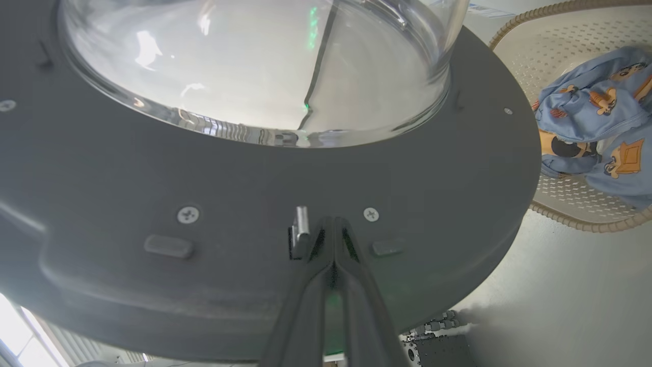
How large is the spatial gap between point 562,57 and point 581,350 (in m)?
0.457

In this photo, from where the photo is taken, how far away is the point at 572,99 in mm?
296

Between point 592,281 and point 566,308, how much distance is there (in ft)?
0.217

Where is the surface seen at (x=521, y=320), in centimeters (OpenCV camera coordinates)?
(37.8, 26.6, 46.3)

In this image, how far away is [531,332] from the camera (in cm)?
44.1

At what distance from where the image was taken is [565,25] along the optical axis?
324 mm

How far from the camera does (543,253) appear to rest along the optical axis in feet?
1.420

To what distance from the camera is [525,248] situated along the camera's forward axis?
1.531 feet

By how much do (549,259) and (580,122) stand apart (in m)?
0.258

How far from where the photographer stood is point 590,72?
30.2 cm

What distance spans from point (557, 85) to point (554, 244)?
0.272 metres

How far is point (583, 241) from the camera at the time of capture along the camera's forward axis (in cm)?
37.1

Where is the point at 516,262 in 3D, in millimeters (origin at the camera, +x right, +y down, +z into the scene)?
(380, 160, 483)

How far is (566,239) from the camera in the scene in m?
0.396

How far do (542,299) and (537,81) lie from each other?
1.239ft

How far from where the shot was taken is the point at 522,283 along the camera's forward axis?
0.468 meters

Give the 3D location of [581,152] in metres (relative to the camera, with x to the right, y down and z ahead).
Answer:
(0.328, -0.038, 0.304)
